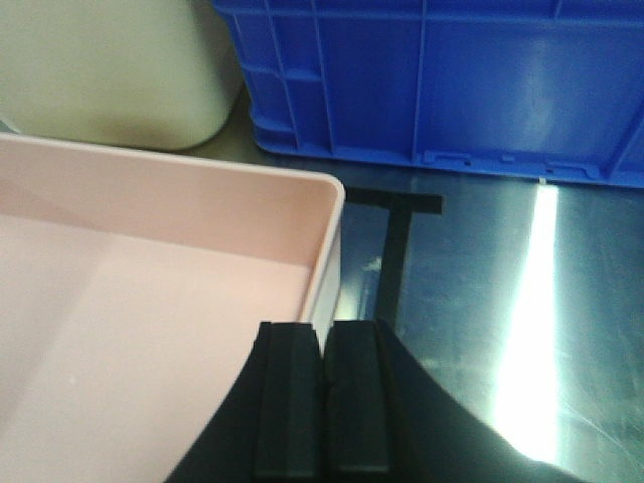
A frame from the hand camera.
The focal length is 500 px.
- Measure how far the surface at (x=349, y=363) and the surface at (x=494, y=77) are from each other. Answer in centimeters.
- It comes to 27.2 centimeters.
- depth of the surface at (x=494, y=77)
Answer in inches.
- Looks like 12.4 inches.
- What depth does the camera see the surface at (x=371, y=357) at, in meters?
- Maybe 0.096 meters.
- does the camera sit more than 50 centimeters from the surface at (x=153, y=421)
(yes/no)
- no
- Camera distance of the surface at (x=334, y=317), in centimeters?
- Looks like 33.3 centimeters.
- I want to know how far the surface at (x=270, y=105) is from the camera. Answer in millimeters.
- That's 381 millimeters.
